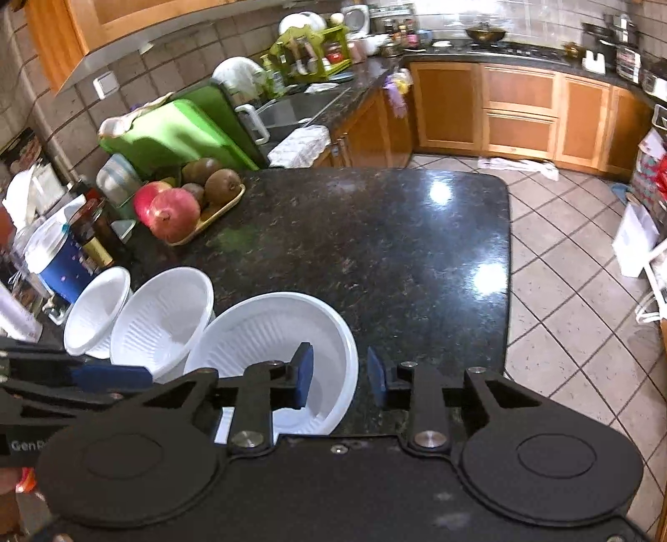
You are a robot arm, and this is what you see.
Q: Of the spot at column 284, row 172 and the spot at column 206, row 72, is the latter farther from the camera?
A: Yes.
Q: Of the spot at column 98, row 144 and the spot at column 329, row 65, is the latter farther from the camera?
A: Yes.
Q: Of the spot at column 296, row 301 and the spot at column 154, row 227, is the latter farther from the camera?
A: Yes.
Q: what is distance of the spot at column 182, row 305 to the camera
Use a full sentence.
A: The spot at column 182, row 305 has a depth from the camera of 29.9cm.
